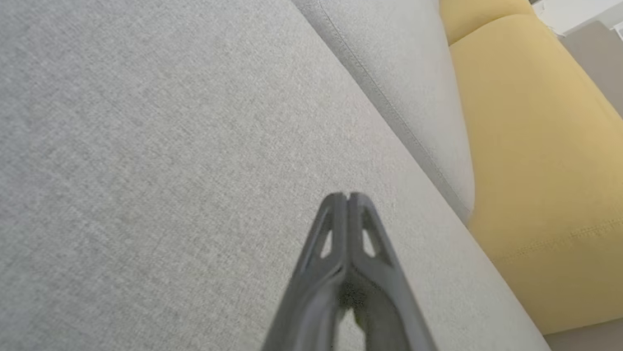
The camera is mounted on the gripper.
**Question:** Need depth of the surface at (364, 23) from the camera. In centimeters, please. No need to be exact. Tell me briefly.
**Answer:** Depth: 63 cm.

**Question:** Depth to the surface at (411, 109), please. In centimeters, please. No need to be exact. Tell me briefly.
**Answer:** Close to 68 cm.

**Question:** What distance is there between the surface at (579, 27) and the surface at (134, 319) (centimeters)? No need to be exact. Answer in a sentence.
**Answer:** They're about 206 cm apart.

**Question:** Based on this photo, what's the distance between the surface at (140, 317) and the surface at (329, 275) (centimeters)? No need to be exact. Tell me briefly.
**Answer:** Approximately 11 cm.

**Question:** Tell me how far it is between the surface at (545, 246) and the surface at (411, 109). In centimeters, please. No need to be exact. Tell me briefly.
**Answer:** Roughly 37 cm.

